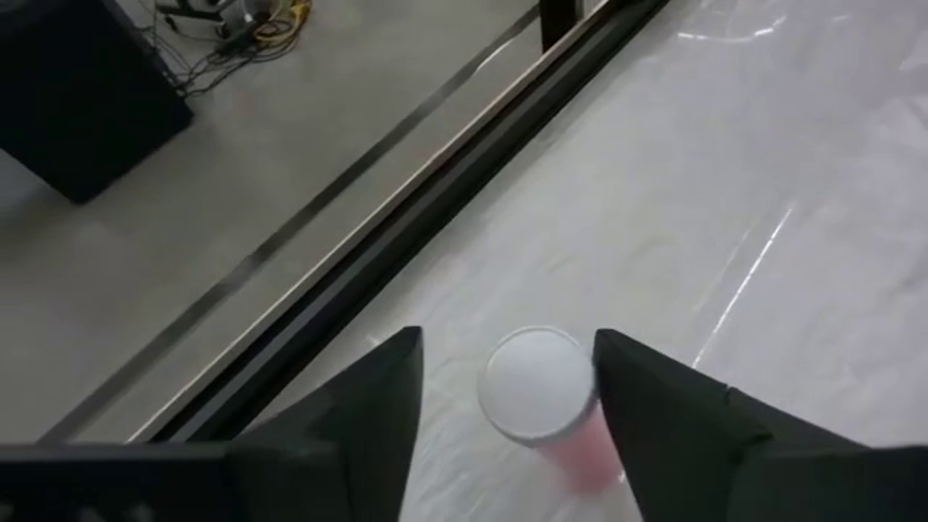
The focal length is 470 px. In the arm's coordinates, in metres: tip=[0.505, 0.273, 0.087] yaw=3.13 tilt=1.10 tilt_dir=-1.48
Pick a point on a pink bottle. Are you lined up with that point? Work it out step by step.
Pink bottle: pixel (544, 399)
Going straight down, the gripper lands at: (513, 353)
Offset right in the picture ≈ 0.006 m
Offset up in the picture ≈ -0.013 m
Picture right, in the arm's axes = (cos(yaw), sin(yaw)) = (cos(3.13), sin(3.13)) = (-1.000, 0.012)
Picture up, in the arm's axes = (-sin(yaw), cos(yaw)) = (-0.012, -1.000)
Move = offset right × picture right + offset up × picture up = 0.006 × (-1.000, 0.012) + (-0.013) × (-0.012, -1.000) = (-0.006, 0.013) m
New position = tip + move = (0.505, 0.273) + (-0.006, 0.013) = (0.499, 0.286) m
Distance to move = √((-0.006)² + 0.013²) = 0.014 m
Lined up (within 0.02 m)? 0.014 < 0.02, so yes
